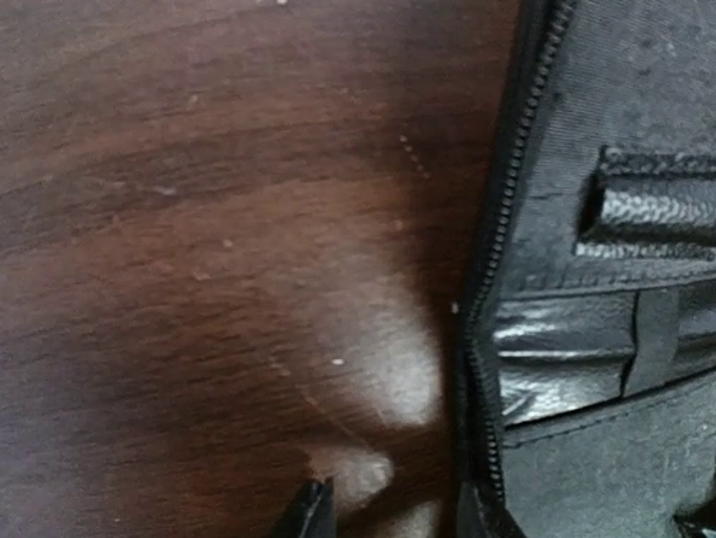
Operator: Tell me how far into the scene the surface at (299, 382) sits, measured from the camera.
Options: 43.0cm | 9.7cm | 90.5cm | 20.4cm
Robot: 9.7cm
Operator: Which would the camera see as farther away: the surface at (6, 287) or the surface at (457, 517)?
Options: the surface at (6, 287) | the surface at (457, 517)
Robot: the surface at (457, 517)
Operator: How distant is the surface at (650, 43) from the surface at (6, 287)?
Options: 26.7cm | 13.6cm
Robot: 13.6cm
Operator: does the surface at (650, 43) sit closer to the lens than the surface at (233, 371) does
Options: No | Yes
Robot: Yes
